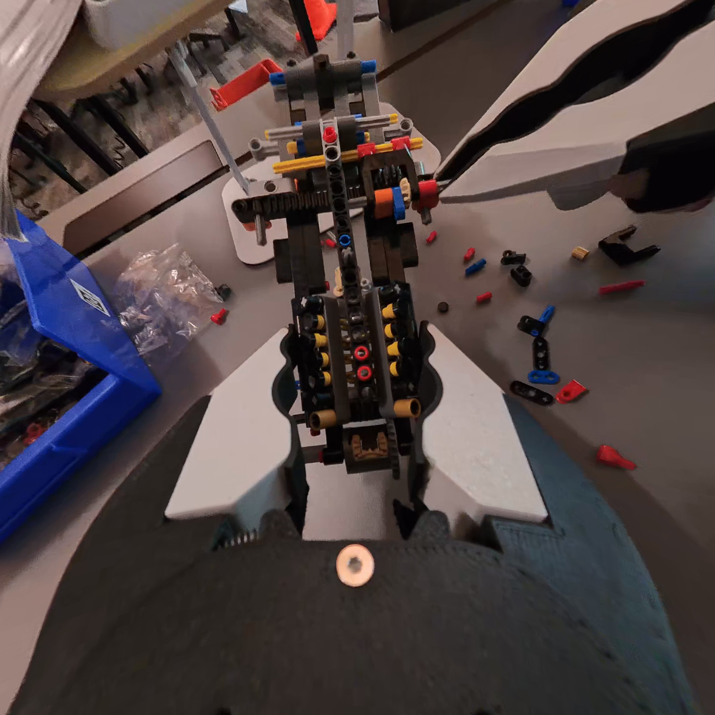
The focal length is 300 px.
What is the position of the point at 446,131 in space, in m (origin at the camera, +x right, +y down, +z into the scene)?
(0.092, -0.234, 0.311)

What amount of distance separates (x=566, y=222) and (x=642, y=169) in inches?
5.21

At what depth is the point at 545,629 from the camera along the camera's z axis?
43 mm

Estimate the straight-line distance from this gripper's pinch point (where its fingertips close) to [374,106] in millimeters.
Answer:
116

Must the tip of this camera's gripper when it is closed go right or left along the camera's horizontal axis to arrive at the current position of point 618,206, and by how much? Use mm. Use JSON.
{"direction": "right", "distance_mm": 192}

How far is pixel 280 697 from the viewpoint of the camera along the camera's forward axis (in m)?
0.037

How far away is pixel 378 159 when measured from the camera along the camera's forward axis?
0.138 metres

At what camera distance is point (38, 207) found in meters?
2.387

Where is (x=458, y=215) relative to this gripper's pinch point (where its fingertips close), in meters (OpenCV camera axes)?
(0.087, -0.108, 0.108)

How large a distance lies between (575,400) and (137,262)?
432 mm

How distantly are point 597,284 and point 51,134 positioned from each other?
4.845 meters

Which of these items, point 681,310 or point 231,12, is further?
point 231,12

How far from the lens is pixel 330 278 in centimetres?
26.8

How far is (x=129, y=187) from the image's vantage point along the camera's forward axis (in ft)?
1.479

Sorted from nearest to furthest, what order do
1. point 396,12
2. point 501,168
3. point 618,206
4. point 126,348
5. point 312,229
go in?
point 501,168 → point 312,229 → point 618,206 → point 126,348 → point 396,12

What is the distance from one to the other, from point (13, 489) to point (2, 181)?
197mm

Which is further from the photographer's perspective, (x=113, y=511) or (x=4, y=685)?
(x=4, y=685)

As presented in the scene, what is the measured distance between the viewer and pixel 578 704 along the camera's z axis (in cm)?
3.7

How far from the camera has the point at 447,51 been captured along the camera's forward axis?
373mm

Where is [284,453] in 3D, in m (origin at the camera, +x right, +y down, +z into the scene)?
(-0.018, 0.023, 0.072)

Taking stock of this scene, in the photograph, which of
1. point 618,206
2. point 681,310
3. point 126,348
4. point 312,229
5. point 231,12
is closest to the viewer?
point 312,229

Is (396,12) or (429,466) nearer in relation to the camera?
(429,466)

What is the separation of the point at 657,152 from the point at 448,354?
91 millimetres

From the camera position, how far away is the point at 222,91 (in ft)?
5.712

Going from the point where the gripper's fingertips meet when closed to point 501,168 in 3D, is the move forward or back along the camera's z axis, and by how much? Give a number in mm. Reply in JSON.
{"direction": "back", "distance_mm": 33}

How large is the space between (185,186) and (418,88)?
1.053 ft

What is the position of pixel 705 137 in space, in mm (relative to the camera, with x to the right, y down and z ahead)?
(102, -65, 88)
